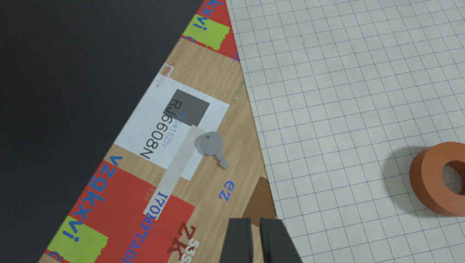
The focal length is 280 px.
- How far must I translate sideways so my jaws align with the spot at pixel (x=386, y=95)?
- 15.6cm right
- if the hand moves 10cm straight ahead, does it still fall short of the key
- yep
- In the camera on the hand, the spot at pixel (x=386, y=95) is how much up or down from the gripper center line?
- 0.4cm up
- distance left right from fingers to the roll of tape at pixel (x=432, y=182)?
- 17.2cm right
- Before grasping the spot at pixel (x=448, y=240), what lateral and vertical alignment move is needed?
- 18.8cm right / 11.3cm down
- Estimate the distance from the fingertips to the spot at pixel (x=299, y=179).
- approx. 18.2cm
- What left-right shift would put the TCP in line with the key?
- 2.7cm left
